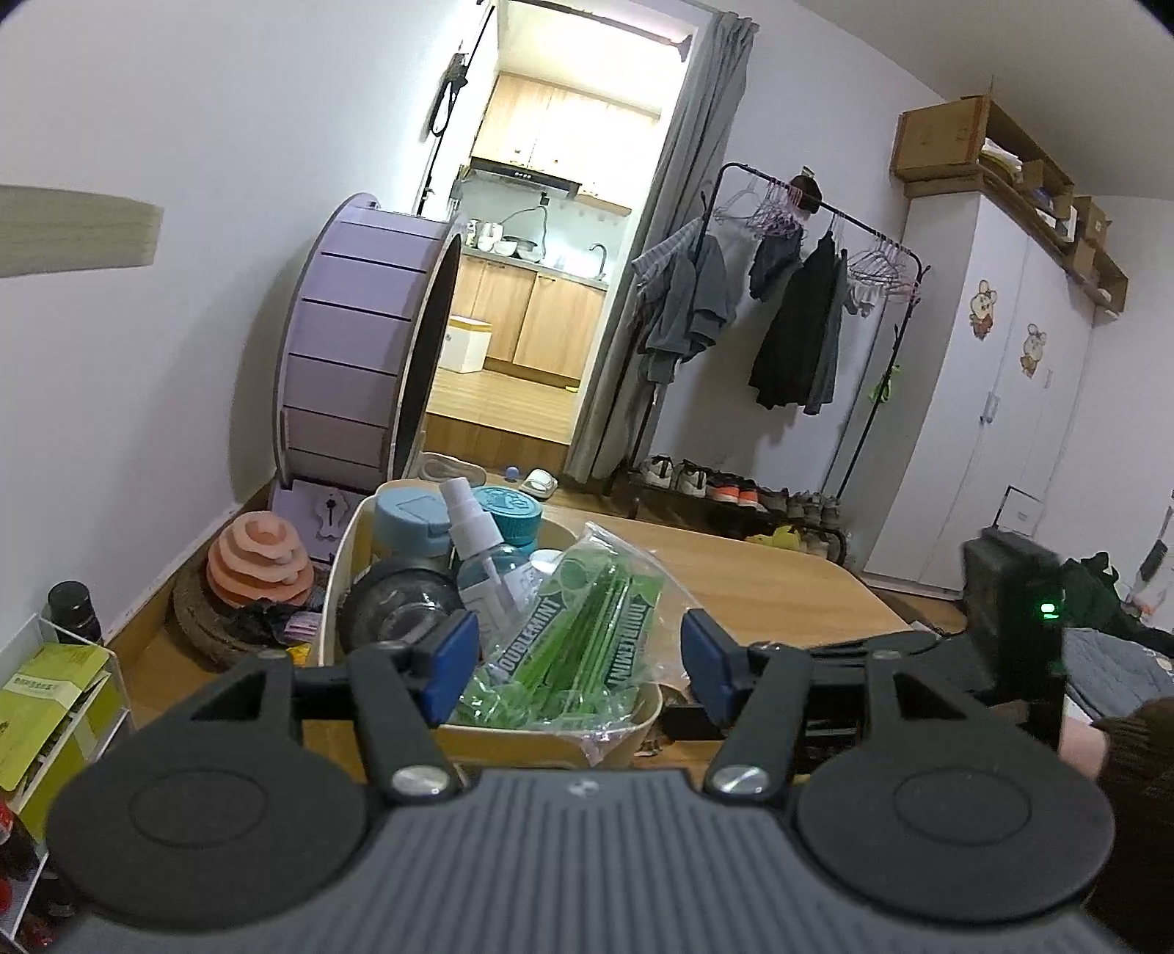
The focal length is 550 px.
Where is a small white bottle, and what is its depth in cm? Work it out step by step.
Position in the image: (499, 581)
Endpoints: (458, 478), (517, 629)
Apparent span = √((517 − 458)² + (629 − 478)²) = 162 px
True span ≈ 7.8 cm
Depth = focal length × true span ÷ apparent span = 550 × 7.8 ÷ 162 = 26.5 cm
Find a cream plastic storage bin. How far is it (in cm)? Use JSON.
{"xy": [470, 746], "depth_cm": 16.9}
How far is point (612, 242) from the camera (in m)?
3.773
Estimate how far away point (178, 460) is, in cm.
83.7
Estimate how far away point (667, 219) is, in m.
1.955
